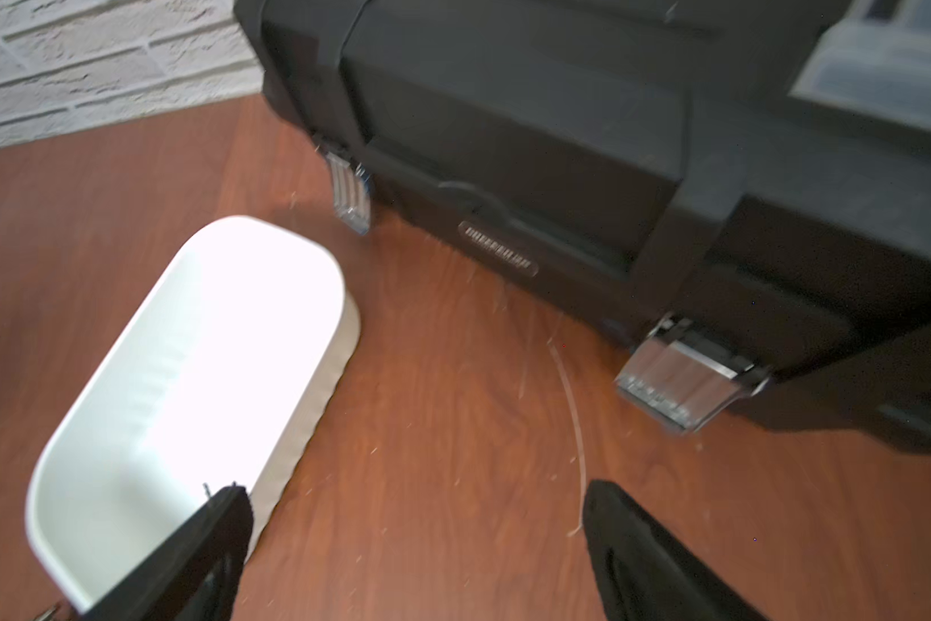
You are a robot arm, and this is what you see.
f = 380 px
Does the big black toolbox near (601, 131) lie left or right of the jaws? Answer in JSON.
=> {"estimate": "right"}
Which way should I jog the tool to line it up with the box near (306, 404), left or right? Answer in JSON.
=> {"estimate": "left"}
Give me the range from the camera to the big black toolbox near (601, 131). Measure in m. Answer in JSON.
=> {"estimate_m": 0.131}
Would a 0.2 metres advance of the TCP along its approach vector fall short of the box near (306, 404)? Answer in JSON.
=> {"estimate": false}
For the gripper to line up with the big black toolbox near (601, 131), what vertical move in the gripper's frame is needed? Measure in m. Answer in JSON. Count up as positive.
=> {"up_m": 0.075}
